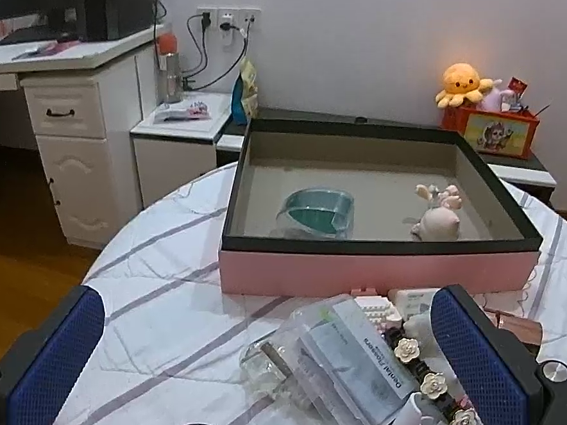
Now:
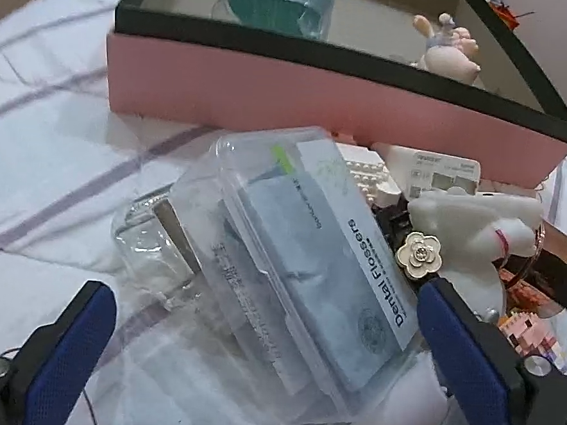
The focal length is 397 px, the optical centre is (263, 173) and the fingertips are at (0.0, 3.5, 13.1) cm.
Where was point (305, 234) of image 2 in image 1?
[341, 349]
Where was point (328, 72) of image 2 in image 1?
[354, 255]
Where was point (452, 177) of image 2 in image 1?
[429, 305]
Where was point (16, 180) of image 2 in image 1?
[172, 338]
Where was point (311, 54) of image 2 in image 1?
[342, 248]
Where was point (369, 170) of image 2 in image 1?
[380, 309]
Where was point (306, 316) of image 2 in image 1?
[348, 389]
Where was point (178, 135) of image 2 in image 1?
[267, 305]
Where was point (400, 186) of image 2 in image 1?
[401, 314]
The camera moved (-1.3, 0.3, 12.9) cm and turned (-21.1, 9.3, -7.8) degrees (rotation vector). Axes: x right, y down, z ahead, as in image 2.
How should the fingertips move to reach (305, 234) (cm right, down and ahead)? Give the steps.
In image 1: (341, 349)
Lens distortion: too large to triangulate
Estimated depth ~ 11.4 cm
Right of the camera = (x - centre x) * depth / focal length = (305 - 263) * 11.4 / 397 = 1.2 cm
Down from the camera = (y - centre y) * depth / focal length = (234 - 173) * 11.4 / 397 = 1.8 cm
From the fingertips = (right, down, depth) - fingertips = (1.2, 1.8, 11.4) - (0.0, 3.5, 13.1) = (1.2, -1.7, -1.7) cm
Between the fingers? no
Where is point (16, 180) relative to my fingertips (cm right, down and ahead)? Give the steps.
In image 1: (172, 338)
Lens distortion: too large to triangulate
Estimated depth ~ 14.8 cm
Right of the camera ~ -10.7 cm
Down from the camera ~ 0.3 cm
From the fingertips = (right, down, depth) - fingertips = (-10.7, 0.3, 14.8) - (0.0, 3.5, 13.1) = (-10.7, -3.2, 1.7) cm
Between the fingers? no
